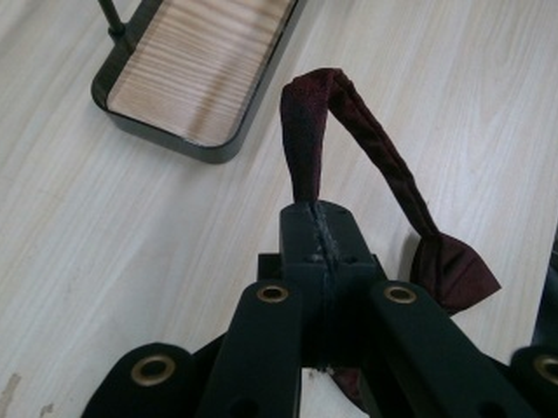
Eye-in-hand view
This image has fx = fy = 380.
Q1. Estimate the true distance between the point at (232,281) and the point at (271,389). (Unit: centimeters) Tell me briefly.
A1. Around 19.3 cm, point to point.

Q2. What is the distance between the camera and the point at (469,94) in centimeters? Answer in a sentence.
A2. I'd estimate 28.4 cm.

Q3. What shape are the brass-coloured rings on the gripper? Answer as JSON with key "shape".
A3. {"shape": "round"}

Q4. Depth to the point at (65,215), please. (Unit: centimeters) Tell me briefly.
A4. Approximately 24.4 cm.

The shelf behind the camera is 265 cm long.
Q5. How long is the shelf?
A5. 265 cm

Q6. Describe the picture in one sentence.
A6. A black gripper holds the strap of a dark red bow tie over a pale wood-grain surface, with a dark-rimmed tray at the top left.

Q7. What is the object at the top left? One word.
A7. Tray

